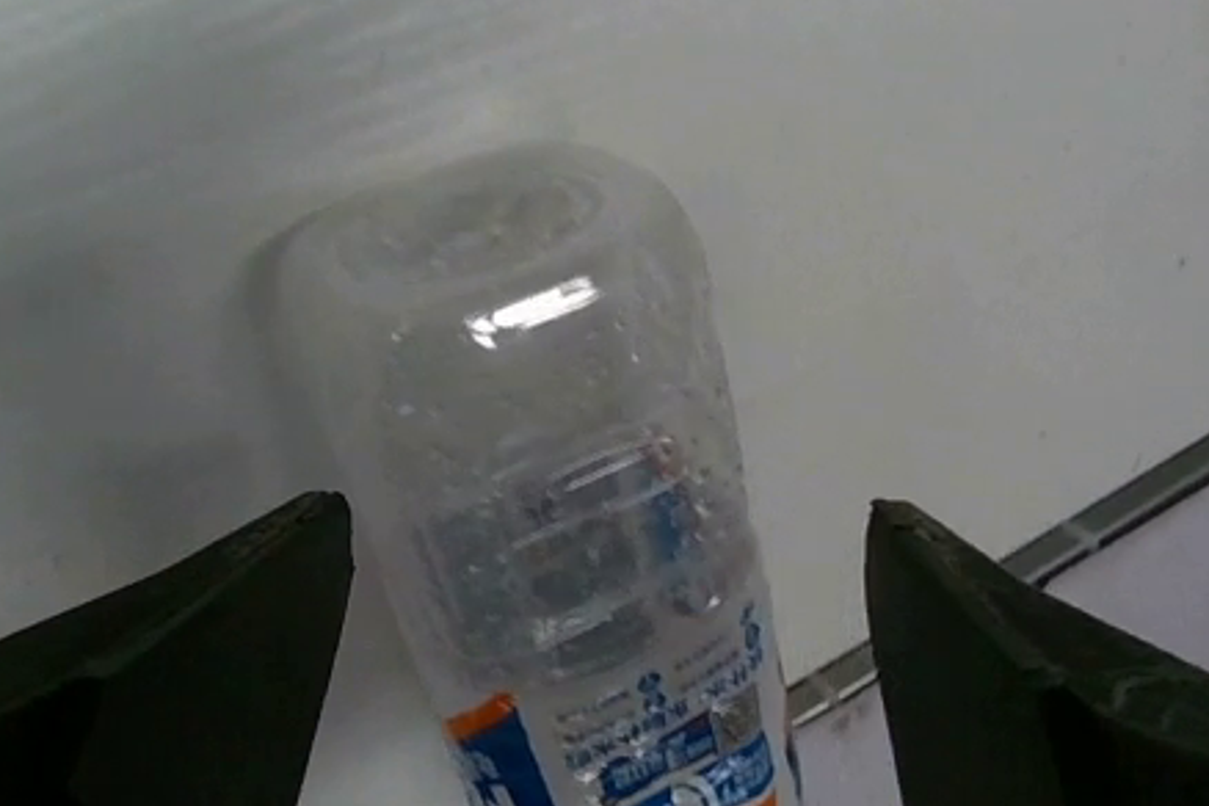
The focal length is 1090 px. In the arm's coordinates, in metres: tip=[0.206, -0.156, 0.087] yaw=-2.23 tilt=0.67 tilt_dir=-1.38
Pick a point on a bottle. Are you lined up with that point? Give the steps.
Bottle: at (525, 393)
Spot straight below the gripper: (572, 487)
Gap right in the image ≈ -0.006 m
Gap up in the image ≈ 0.016 m
Image right, in the arm's axes = (cos(yaw), sin(yaw)) = (cos(-2.23), sin(-2.23)) = (-0.612, -0.790)
Image up, in the arm's axes = (-sin(yaw), cos(yaw)) = (0.790, -0.612)
Move = gap right × image right + gap up × image up = -0.006 × (-0.612, -0.790) + 0.016 × (0.790, -0.612) = (0.016, -0.005) m
Target = tip + move = (0.206, -0.156) + (0.016, -0.005) = (0.222, -0.161) m
Distance to move = √(0.016² + (-0.005)²) = 0.017 m
Lined up (within 0.02 m)? 0.017 < 0.02, so yes
